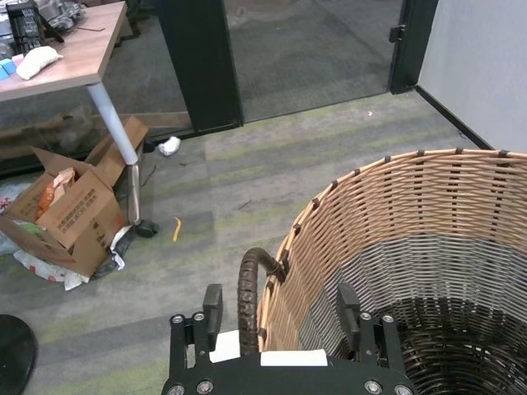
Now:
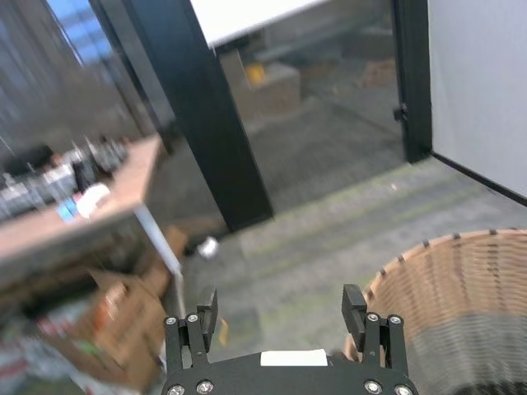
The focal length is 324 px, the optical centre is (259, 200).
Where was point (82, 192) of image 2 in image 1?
[24, 54]
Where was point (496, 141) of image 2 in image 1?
[482, 82]
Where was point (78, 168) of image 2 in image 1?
[15, 14]
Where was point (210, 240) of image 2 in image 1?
[173, 139]
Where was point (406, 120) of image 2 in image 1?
[400, 44]
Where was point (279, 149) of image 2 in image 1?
[261, 49]
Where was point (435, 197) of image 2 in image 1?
[407, 131]
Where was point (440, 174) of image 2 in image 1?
[418, 108]
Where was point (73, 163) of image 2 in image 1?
[8, 7]
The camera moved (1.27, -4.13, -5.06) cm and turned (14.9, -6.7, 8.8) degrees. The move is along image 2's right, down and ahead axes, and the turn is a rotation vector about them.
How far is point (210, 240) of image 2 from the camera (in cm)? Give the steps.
Match in image 1: (173, 139)
Lens distortion: small
Without the rotation = (173, 139) rotated by (-14.9, 6.7, -8.8) degrees = (212, 235)
Disparity in y = 235 - 240 = -5 px, too small to triangulate
Depth: about 185.9 cm
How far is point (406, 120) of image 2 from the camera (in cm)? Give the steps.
Match in image 1: (400, 44)
Lens distortion: small
Without the rotation = (400, 44) rotated by (-14.9, 6.7, -8.8) degrees = (413, 112)
Disparity in y = 112 - 120 = -8 px, too small to triangulate
Depth: about 181.8 cm
